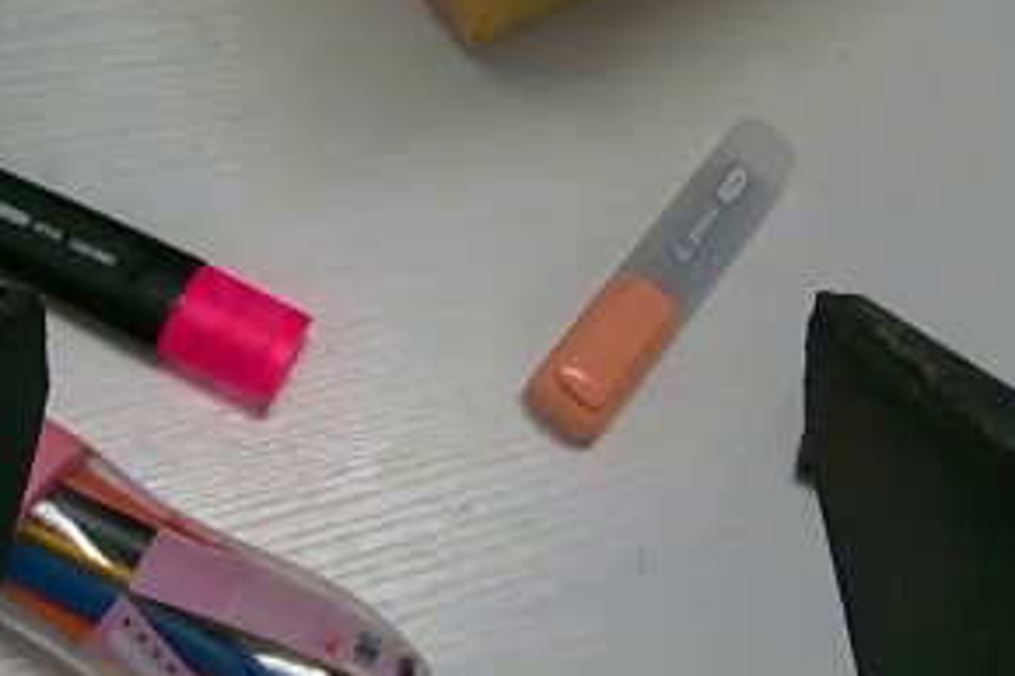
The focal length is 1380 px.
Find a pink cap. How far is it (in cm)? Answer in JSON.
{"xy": [232, 330], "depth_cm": 35.1}
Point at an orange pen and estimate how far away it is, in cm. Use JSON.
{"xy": [582, 383], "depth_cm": 36.6}
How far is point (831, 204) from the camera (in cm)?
42.9
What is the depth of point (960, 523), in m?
0.101
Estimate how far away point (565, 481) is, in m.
0.368
